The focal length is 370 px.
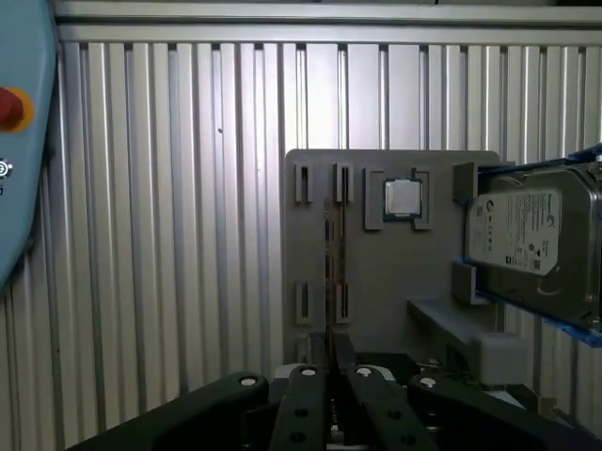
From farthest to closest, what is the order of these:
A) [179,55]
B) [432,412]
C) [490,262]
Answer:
[179,55], [490,262], [432,412]

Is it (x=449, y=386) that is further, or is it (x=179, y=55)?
(x=179, y=55)

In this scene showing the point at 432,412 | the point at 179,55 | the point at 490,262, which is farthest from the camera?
the point at 179,55

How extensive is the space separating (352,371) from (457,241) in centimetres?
27.7

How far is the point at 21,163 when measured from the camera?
1.003ft

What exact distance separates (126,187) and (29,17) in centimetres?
15.3

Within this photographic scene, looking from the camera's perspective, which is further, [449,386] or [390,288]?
[390,288]

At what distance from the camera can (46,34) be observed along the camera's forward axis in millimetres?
305

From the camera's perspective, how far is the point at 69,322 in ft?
1.133

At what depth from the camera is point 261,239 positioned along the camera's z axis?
0.352 metres

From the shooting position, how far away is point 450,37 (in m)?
0.350

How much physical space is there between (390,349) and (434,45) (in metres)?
0.294

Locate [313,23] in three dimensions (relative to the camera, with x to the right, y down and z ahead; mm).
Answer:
(11, -193, 343)

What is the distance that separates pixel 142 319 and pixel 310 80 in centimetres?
27.6

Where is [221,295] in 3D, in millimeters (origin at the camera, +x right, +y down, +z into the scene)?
(-76, 62, 352)

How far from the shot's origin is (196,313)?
1.153ft

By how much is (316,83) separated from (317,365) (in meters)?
0.291

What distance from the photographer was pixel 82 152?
13.29 inches

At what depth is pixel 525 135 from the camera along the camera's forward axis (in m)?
0.361

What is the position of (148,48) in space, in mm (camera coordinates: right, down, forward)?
(-140, -166, 335)

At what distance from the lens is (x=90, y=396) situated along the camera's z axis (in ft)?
1.151

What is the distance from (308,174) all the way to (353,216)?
6.0 cm
